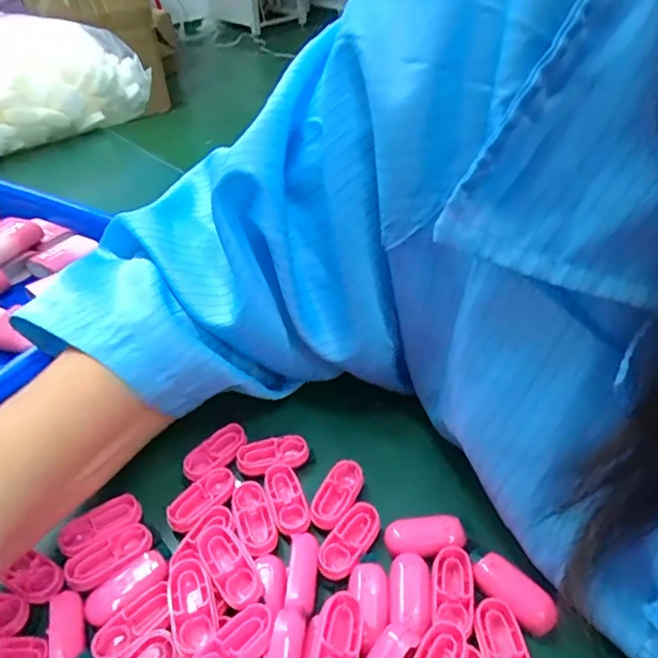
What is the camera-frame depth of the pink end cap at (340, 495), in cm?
24.5
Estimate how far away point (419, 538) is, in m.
0.22
